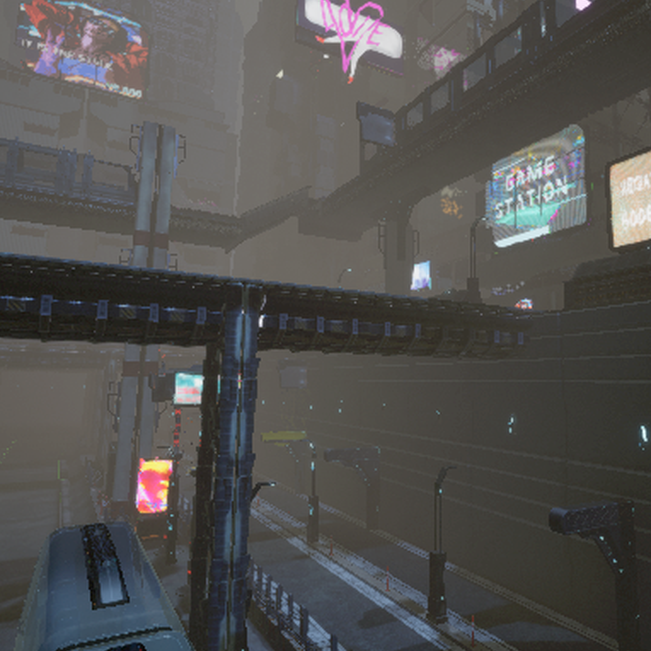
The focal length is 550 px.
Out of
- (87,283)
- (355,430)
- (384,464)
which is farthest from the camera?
(355,430)

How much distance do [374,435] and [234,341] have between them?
19.6 meters

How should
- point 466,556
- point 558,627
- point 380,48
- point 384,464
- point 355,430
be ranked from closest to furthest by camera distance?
point 558,627 < point 466,556 < point 384,464 < point 355,430 < point 380,48

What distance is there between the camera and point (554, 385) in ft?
71.1

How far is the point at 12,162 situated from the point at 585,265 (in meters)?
35.9

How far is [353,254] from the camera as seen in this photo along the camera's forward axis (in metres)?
78.0

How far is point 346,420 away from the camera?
129 feet

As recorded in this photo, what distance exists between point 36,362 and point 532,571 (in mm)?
54497

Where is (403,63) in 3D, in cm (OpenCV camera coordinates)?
(976, -3214, 6476)

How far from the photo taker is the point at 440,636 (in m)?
19.6

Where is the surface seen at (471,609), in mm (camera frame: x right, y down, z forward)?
(5970, 11348, 21781)

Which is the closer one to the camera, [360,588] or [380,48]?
[360,588]

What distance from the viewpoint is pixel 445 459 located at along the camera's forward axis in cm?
2840

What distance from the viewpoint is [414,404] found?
103ft

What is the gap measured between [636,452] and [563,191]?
2185 centimetres

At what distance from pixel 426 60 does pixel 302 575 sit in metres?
56.3

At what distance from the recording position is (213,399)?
65.8ft

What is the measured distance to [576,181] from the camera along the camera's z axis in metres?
33.6

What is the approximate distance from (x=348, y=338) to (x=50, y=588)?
11195mm

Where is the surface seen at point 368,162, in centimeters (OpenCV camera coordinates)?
(343, -1214, 3991)

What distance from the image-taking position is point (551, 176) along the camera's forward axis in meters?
35.7

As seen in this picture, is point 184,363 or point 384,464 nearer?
point 384,464

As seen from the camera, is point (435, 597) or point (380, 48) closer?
point (435, 597)
